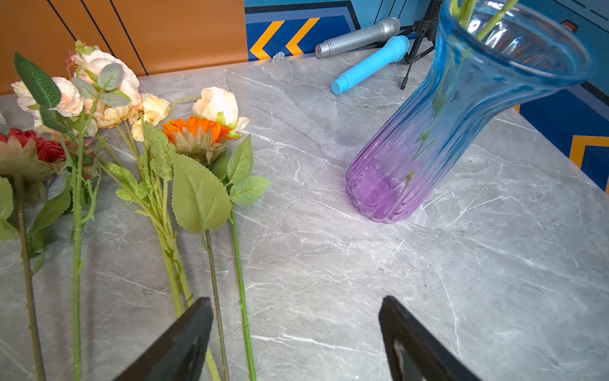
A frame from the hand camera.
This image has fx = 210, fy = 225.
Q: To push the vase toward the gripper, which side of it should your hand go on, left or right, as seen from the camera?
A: right
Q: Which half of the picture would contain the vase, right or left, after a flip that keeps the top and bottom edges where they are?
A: left
